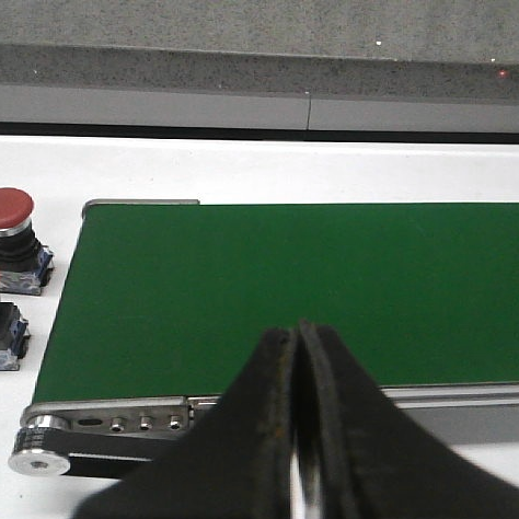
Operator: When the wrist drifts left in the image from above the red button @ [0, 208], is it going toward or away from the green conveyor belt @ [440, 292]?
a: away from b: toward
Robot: a
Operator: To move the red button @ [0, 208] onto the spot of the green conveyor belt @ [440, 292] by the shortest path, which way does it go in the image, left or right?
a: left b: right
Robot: b
